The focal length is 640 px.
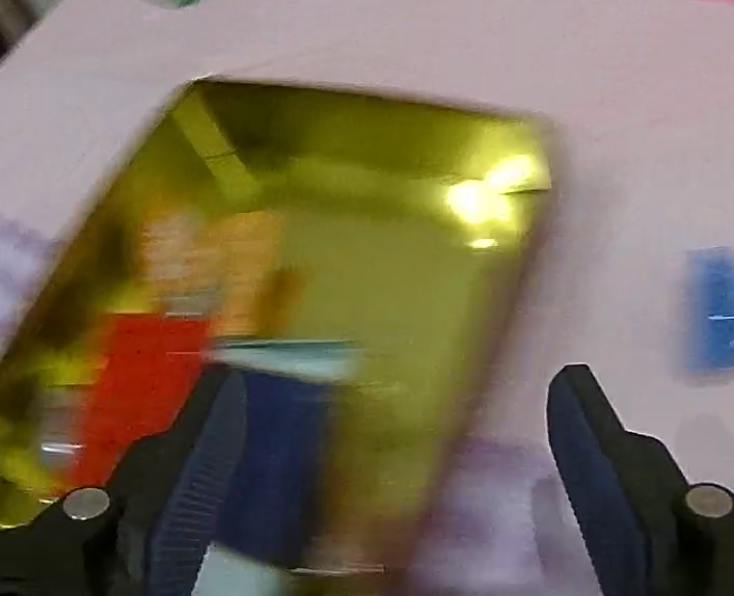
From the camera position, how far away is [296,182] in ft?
0.947

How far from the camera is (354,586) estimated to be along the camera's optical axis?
18.3cm

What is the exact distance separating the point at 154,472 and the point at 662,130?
9.59 inches

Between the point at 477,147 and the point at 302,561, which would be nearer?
the point at 302,561

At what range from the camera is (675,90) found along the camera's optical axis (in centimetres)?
25.3

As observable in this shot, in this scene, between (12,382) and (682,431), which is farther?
(12,382)

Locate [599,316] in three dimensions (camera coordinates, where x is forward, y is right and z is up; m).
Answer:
(0.217, 0.082, -0.008)

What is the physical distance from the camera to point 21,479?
0.233 meters

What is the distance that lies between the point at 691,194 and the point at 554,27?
0.404ft

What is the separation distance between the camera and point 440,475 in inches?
8.03

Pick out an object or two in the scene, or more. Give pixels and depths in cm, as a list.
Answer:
- gold-lined snack tin [442,172]: 25.9 cm
- tabletop [708,88]: 24.9 cm
- red packet [135,387]: 21.4 cm

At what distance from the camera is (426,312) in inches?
9.39

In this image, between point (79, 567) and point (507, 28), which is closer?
point (79, 567)

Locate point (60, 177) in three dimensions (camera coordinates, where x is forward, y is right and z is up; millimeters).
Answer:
(350, -186, 68)

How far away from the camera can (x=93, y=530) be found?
74 millimetres

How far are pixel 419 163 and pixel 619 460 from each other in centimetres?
19.4

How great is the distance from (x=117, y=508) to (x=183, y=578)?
0.014 m

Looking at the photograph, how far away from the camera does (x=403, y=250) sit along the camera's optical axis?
254mm
